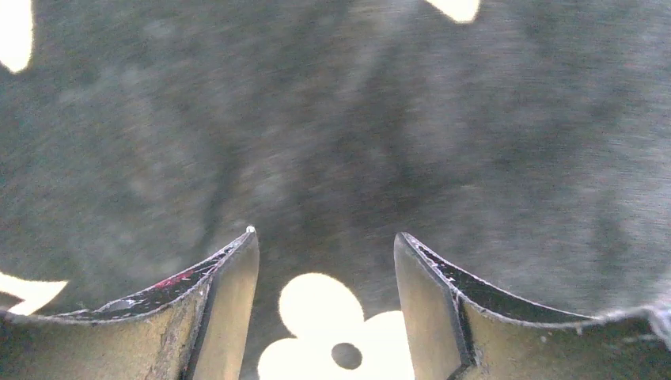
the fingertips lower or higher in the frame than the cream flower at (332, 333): higher
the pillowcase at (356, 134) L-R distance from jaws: 1.4 cm right
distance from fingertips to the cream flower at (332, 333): 7.9 cm
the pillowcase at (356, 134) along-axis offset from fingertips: 5.2 cm
